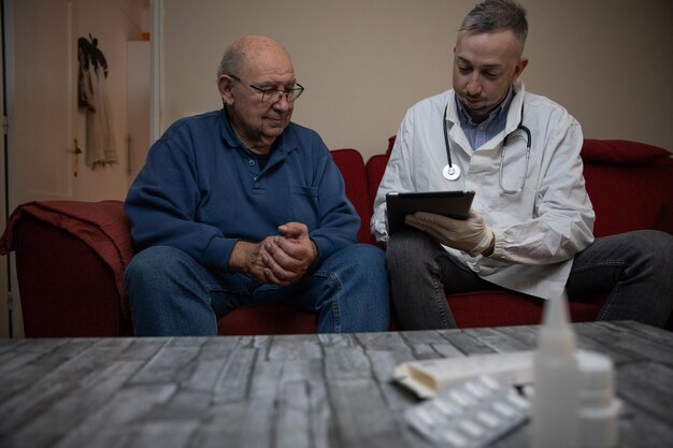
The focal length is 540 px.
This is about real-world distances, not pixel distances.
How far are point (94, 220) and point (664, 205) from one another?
1.90 m

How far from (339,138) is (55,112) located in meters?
1.90

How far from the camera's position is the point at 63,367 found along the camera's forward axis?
0.73 meters

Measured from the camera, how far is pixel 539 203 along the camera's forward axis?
5.36 feet

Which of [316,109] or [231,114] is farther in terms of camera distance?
[316,109]

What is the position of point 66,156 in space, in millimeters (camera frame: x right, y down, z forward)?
(-1702, -426, 3369)

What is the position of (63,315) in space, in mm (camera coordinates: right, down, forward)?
(-691, 232, 1356)

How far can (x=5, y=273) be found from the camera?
2637mm

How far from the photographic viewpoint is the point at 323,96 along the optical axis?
7.88 feet

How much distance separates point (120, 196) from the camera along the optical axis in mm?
4965

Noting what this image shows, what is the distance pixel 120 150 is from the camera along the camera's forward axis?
493 centimetres

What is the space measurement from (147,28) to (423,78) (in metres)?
4.27

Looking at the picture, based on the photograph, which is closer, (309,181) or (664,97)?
(309,181)

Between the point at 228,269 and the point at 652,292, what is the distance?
1.12 metres

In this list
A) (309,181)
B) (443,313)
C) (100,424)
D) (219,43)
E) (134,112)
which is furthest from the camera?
(134,112)

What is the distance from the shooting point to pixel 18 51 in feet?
8.89

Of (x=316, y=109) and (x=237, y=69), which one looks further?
(x=316, y=109)

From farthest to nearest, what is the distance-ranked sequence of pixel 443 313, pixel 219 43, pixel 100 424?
1. pixel 219 43
2. pixel 443 313
3. pixel 100 424

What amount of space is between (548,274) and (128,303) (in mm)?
1142

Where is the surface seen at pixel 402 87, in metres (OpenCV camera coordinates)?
(0.30, -0.62, 2.42)

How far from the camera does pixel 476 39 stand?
5.25 ft

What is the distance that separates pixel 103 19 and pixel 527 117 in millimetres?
3928

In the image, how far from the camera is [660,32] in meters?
2.50
